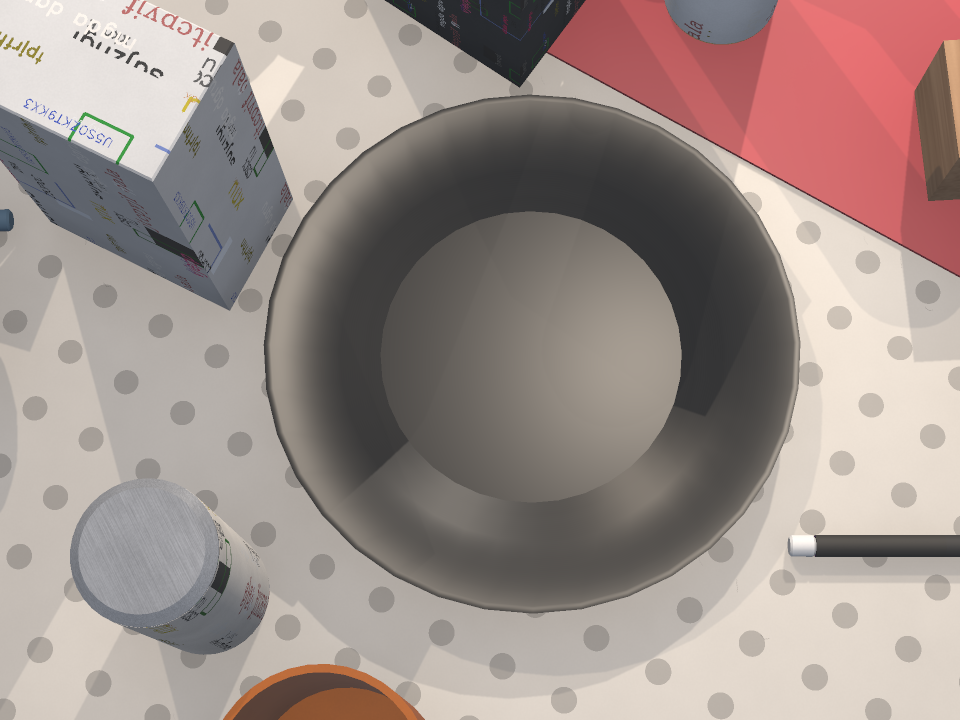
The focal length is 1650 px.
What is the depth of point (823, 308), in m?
0.737
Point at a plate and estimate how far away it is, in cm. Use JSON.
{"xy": [532, 354], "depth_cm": 73.0}
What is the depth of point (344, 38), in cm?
77.4
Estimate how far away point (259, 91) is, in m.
0.768
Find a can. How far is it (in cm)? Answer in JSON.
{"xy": [168, 568], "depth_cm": 57.9}
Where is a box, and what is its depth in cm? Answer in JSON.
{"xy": [140, 138], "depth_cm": 58.6}
